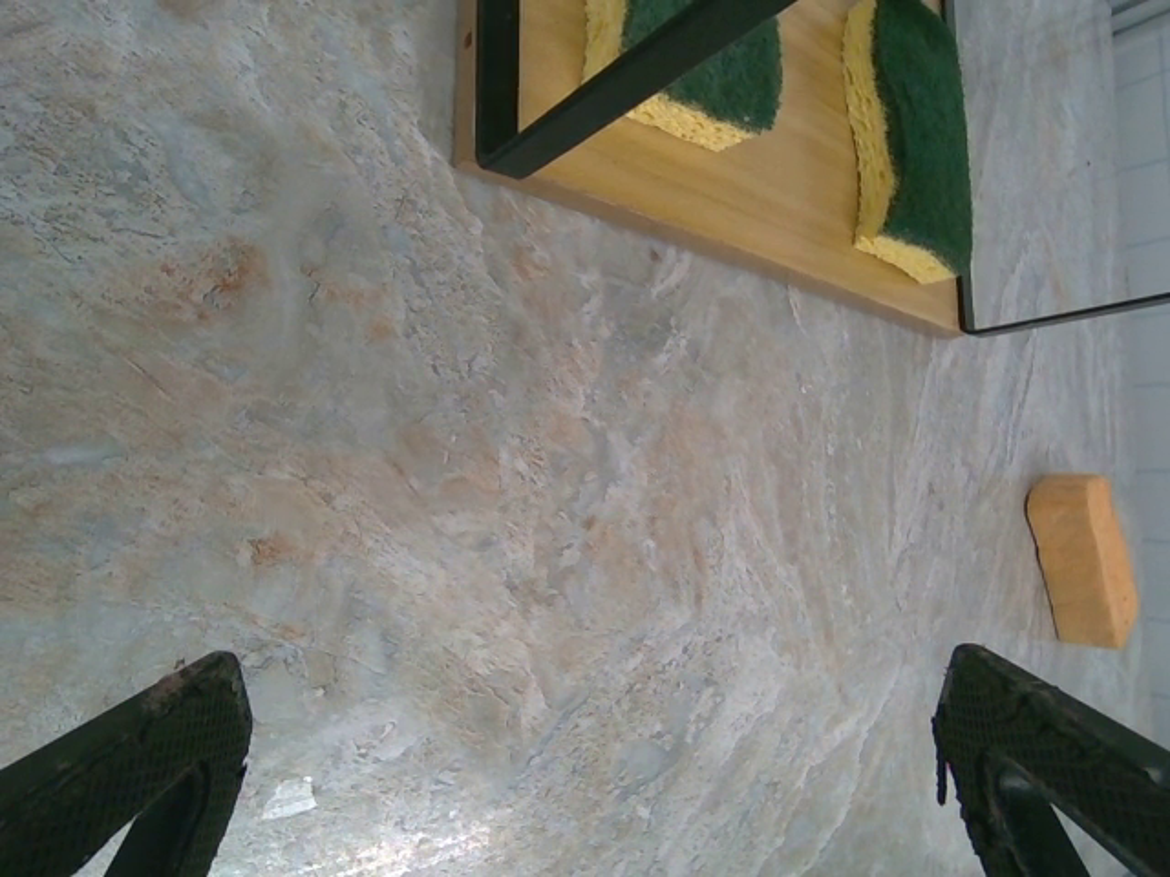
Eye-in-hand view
What depth would a depth sensor at the camera report for the bottom board at (768, 192)? Answer in m.

0.267 m

Can you estimate how wide the floor sponge at (1079, 558) actually is? Answer in m.

0.053 m

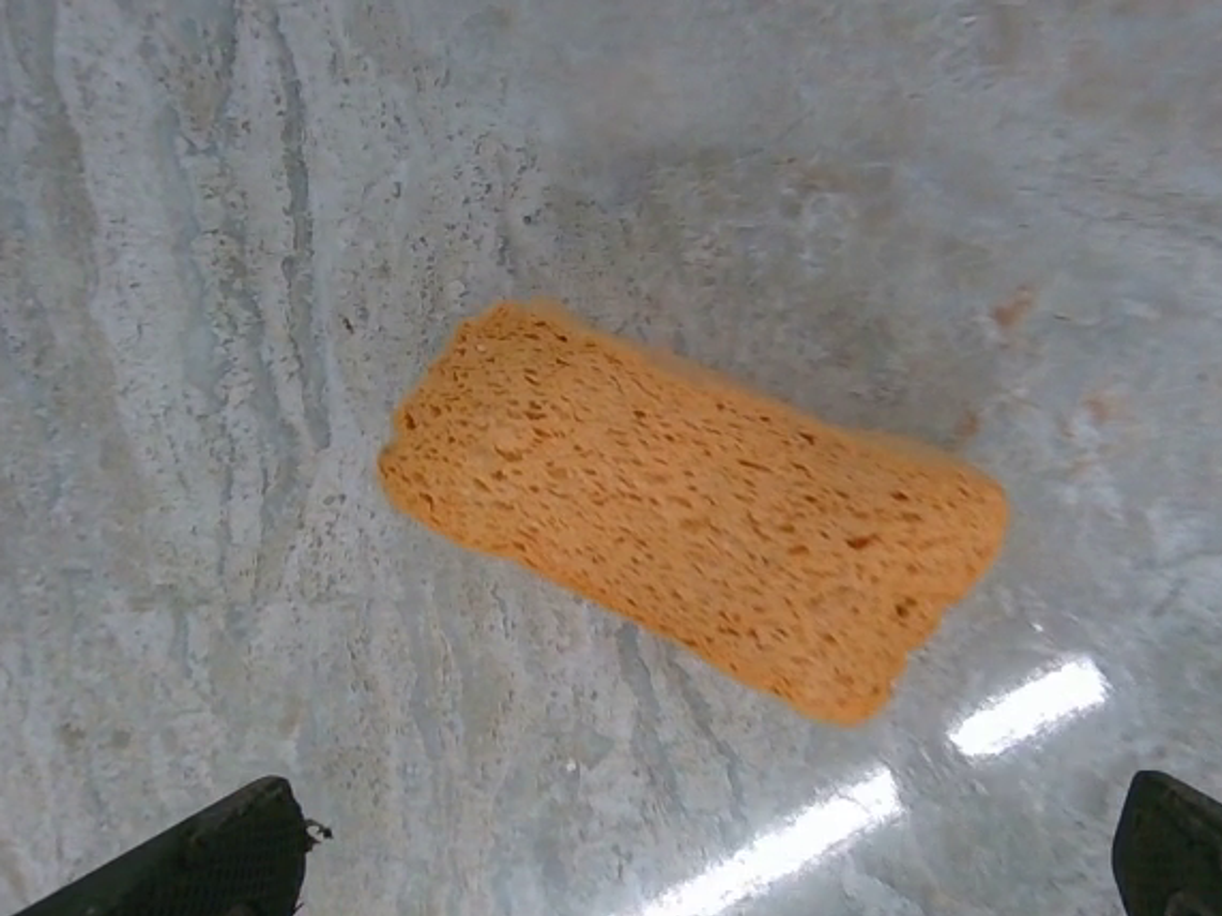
What depth would a depth sensor at the camera report for the orange sponge at (690, 504)? Answer in m.

0.158 m

Can you estimate how wide the orange sponge at (690, 504) actually is? Answer in m.

0.047 m

